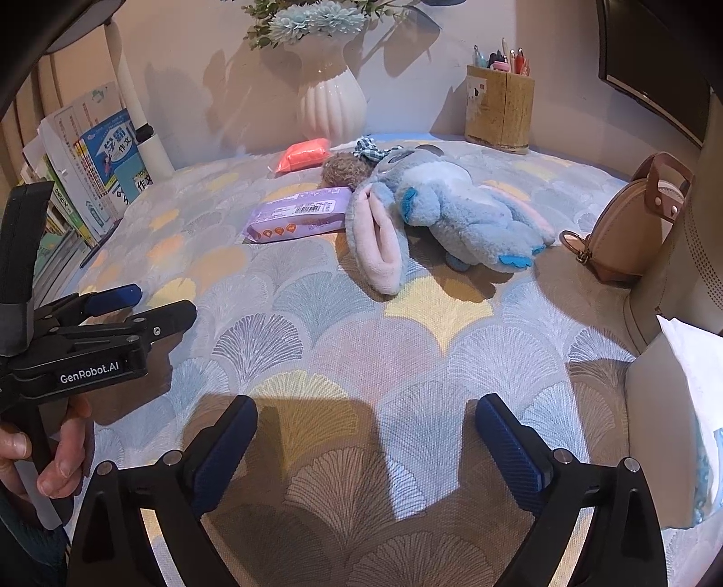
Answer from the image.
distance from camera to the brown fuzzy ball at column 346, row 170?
approximately 19.3 centimeters
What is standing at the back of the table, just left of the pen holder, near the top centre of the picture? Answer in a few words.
A white vase with flowers
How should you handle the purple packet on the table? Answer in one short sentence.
Grip it gently across its sides so the soft packaging isn't crushed or torn.
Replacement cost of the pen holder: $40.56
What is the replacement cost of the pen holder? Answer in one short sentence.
The replacement cost of the pen holder is $40.56.
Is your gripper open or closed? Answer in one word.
Open
